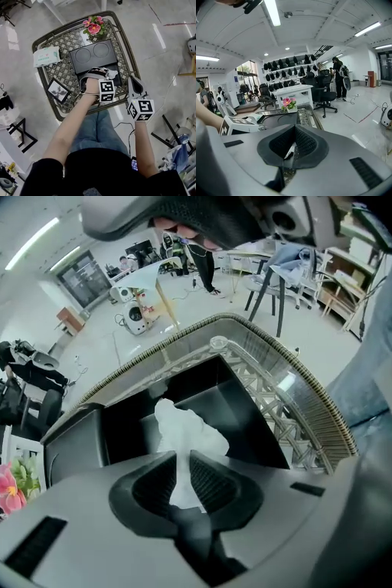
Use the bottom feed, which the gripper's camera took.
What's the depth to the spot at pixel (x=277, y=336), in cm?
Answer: 102.8 cm from the camera.
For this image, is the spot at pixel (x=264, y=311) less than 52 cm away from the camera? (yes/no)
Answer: No.
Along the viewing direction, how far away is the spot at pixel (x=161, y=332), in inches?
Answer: About 52.2 in from the camera.
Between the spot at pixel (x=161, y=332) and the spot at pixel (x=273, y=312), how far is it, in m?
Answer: Estimated: 1.424 m.
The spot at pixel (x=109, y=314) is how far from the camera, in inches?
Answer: Close to 85.7 in.
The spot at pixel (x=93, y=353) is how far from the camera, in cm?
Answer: About 149.2 cm from the camera.
